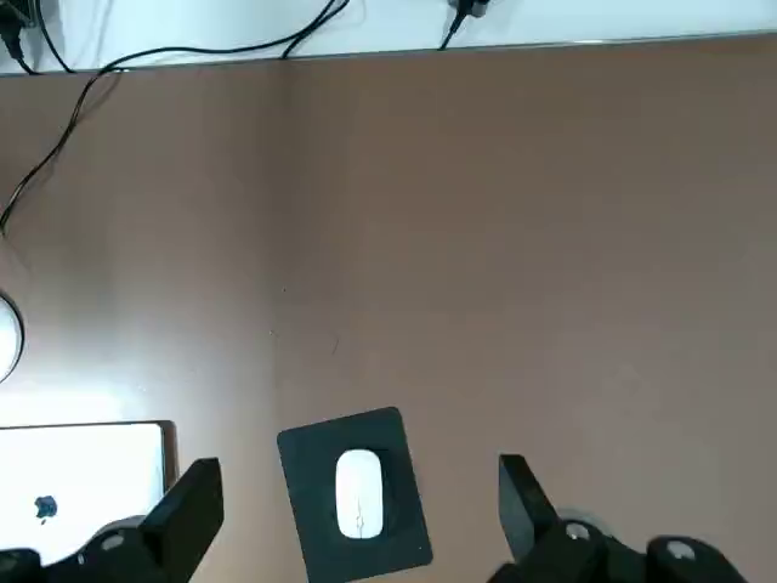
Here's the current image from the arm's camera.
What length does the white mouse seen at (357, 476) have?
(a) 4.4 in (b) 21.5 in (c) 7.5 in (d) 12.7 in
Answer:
(a) 4.4 in
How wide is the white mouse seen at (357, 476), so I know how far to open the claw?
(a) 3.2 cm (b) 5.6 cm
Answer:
(b) 5.6 cm
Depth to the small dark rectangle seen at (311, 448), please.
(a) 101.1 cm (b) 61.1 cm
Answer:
(b) 61.1 cm
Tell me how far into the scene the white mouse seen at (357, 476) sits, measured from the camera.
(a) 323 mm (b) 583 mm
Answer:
(b) 583 mm
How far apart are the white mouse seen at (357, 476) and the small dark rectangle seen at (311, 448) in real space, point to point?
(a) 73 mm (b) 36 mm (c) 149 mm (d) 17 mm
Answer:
(a) 73 mm
